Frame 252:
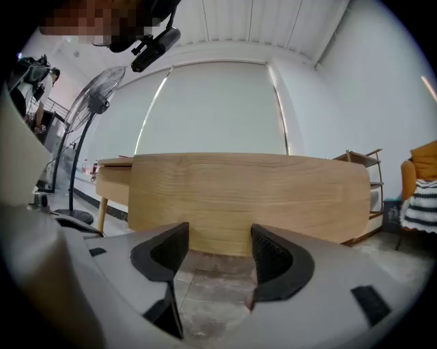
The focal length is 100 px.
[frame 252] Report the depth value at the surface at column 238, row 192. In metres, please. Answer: 0.099 meters
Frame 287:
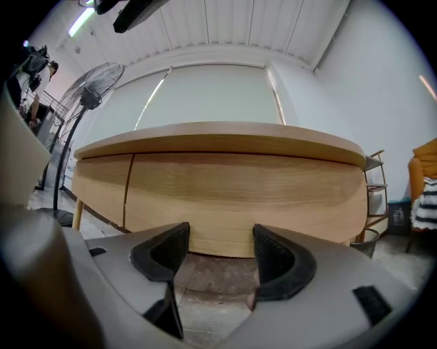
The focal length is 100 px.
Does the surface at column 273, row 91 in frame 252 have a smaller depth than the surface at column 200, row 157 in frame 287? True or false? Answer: False
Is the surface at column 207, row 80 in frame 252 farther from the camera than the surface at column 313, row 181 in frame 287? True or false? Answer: True
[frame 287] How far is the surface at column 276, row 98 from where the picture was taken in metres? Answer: 1.075 meters
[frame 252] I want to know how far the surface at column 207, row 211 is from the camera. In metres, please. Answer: 0.099 meters
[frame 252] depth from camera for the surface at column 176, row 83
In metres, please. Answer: 1.227 meters
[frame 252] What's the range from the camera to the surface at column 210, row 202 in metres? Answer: 0.100 meters
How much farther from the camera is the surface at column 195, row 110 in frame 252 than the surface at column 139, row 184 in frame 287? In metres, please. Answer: 0.969 meters
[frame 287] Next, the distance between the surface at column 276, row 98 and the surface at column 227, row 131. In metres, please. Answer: 1.552 meters
